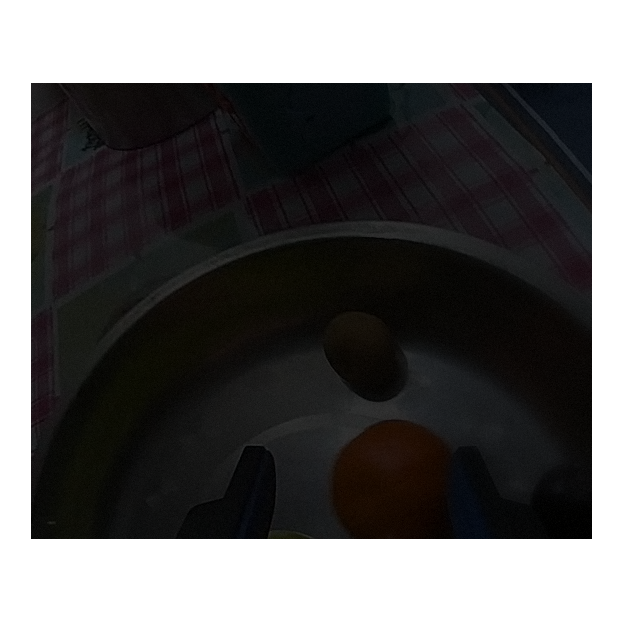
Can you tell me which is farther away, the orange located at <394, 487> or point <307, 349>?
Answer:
Point <307, 349>, I'd say.
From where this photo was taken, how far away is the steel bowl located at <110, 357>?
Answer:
The camera is 0.189 m from the steel bowl located at <110, 357>.
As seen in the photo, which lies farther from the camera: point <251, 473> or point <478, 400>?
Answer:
Point <478, 400> is further.
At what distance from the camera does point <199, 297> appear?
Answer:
That's 0.192 m.
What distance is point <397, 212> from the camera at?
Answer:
I'd say 0.217 m.
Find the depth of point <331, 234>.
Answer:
It's roughly 0.179 m from the lens.
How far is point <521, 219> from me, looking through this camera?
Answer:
0.195 m from the camera.
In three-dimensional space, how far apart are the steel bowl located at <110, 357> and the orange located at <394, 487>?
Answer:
It comes to 0.120 m.
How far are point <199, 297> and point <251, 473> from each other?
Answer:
Somewhere around 0.100 m.
